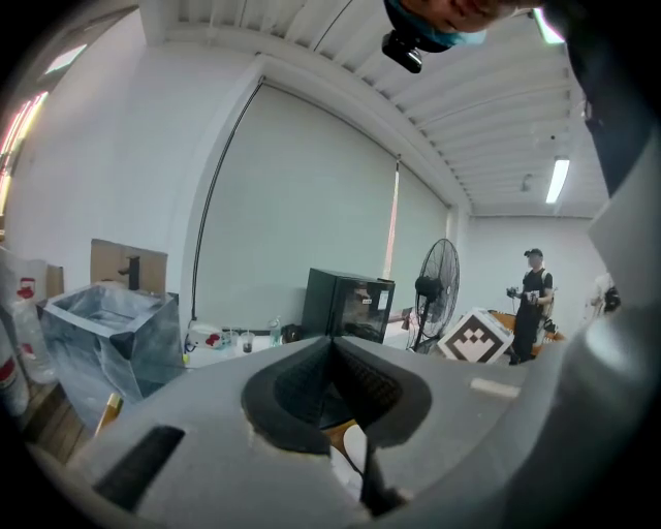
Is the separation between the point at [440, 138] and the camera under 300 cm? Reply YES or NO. YES.
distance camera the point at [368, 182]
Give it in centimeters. 153.9
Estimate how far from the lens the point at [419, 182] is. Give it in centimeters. 207.9
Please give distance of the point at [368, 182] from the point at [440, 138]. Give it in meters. 1.419
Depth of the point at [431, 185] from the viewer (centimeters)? 224.1
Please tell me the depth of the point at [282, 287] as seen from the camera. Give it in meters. 1.189
